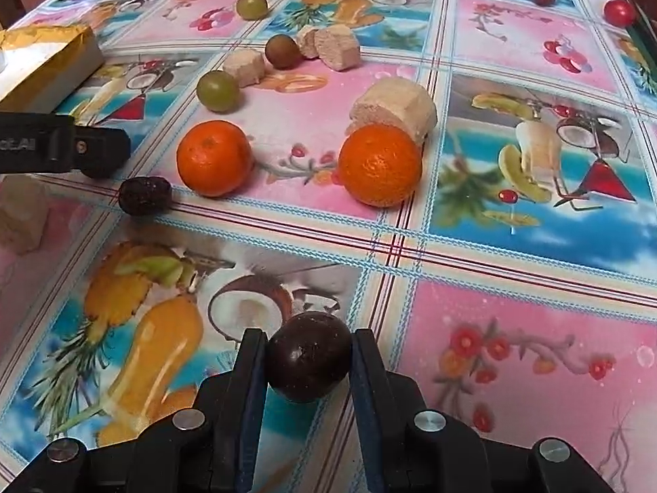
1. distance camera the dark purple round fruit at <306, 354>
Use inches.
4.2 inches
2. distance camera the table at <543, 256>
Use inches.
6.0 inches
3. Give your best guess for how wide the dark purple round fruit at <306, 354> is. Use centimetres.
2.7 centimetres
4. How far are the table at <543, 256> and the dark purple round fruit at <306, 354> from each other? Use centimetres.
11.2 centimetres
